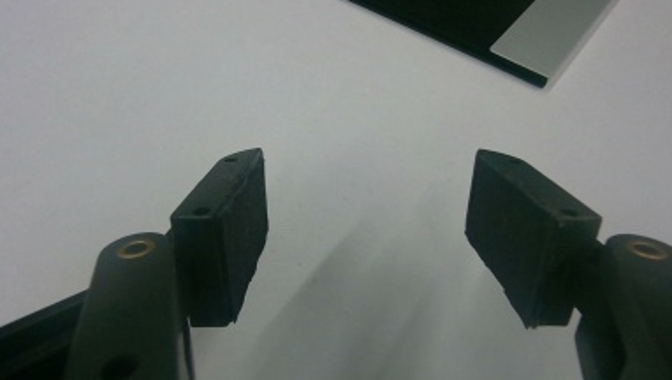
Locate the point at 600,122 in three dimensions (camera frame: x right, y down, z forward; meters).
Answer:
(0.110, -0.028, 0.155)

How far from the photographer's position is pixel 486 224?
9.7cm

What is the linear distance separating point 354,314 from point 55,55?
19.7 cm

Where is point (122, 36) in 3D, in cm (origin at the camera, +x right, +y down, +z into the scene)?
(-11.1, -8.0, 20.1)

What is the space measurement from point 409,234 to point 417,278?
16 mm

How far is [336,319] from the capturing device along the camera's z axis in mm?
117

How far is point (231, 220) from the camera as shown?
79mm

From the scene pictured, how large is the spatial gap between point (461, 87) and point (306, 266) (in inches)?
4.16

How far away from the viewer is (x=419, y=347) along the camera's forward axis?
0.11 m

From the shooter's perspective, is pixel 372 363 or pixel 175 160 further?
pixel 175 160

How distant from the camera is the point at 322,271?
0.415 ft

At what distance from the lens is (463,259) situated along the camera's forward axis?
0.13 metres

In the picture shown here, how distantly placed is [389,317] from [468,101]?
0.10 meters

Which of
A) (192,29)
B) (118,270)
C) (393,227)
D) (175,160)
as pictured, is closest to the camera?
(118,270)

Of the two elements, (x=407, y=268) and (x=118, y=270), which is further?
(x=407, y=268)

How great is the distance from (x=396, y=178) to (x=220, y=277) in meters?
0.09

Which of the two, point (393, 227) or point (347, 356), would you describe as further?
point (393, 227)

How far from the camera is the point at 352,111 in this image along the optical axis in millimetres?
164

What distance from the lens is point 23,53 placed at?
197 mm

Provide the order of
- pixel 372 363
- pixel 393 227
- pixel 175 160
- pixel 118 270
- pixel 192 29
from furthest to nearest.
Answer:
pixel 192 29 → pixel 175 160 → pixel 393 227 → pixel 372 363 → pixel 118 270

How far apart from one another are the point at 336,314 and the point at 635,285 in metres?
0.08

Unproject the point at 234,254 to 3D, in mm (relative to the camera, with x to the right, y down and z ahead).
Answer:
(-21, 13, 80)

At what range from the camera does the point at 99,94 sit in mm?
178
